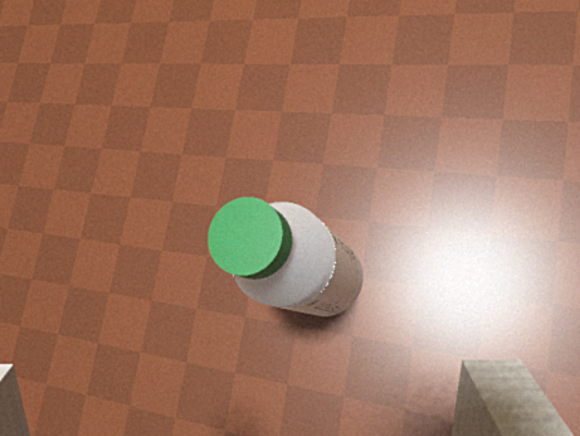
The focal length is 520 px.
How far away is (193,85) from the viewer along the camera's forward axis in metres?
0.38

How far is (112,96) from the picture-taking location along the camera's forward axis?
0.40 meters

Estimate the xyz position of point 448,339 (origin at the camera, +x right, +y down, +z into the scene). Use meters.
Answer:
(0.088, 0.067, 0.289)

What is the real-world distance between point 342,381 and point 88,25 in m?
0.34

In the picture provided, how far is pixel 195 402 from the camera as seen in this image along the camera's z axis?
32.4 centimetres

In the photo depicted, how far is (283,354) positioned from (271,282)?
4.62 inches

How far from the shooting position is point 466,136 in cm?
31.2

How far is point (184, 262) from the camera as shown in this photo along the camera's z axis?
0.35 m

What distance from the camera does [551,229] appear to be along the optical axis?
286mm

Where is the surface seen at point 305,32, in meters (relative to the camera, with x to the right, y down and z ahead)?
(0.010, -0.127, 0.360)

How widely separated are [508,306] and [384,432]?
97 mm

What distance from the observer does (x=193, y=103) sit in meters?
0.37

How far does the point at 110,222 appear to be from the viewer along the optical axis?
0.37 meters

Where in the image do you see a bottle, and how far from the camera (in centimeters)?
(284,256), 19.9 centimeters
